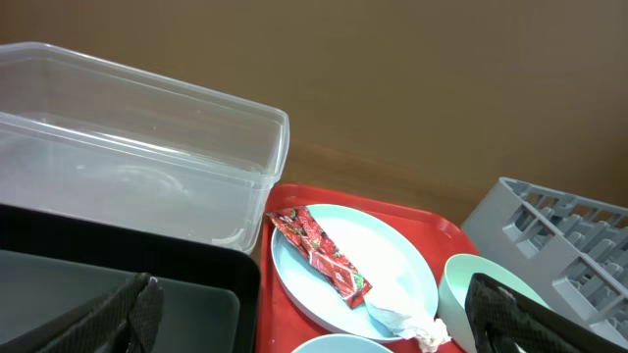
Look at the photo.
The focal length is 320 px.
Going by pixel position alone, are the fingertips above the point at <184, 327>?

Yep.

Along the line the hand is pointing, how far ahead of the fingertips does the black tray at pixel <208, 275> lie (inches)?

Roughly 5.7 in.

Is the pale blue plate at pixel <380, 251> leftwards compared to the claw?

Nope.

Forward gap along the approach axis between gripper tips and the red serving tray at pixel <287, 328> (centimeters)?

I'd say 11.7 cm.

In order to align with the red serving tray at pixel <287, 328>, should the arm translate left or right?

Confirmed: left.

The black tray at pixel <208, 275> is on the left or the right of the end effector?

Easy: left.

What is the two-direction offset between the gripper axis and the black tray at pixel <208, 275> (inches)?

To line the gripper up with the black tray at pixel <208, 275> in its own frame, it should move 3.7 in left and 5.1 in down.

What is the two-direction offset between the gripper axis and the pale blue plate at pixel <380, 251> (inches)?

The in-plane displacement from the gripper axis to the pale blue plate at pixel <380, 251> amounts to 3.2 in right and 7.2 in down.

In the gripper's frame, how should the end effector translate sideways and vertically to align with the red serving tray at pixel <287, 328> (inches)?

It's 0.9 in left and 6.5 in down in the gripper's frame.

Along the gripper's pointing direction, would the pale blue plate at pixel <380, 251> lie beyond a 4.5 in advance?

Yep.

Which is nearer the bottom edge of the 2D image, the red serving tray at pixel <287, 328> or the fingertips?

The red serving tray at pixel <287, 328> is nearer the bottom of the 2D image than the fingertips.

